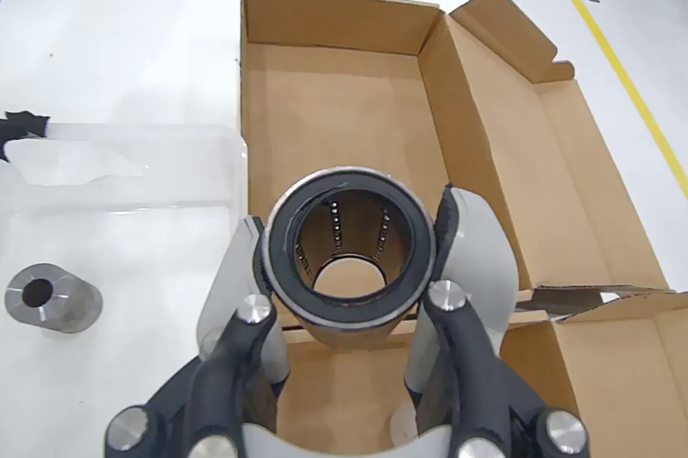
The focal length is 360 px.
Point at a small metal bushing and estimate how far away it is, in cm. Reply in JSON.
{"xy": [42, 296], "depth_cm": 22.3}
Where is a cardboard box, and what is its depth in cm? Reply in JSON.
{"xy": [414, 92], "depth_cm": 41.6}
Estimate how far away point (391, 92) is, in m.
0.409
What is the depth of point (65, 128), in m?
0.212
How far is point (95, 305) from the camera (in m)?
0.257
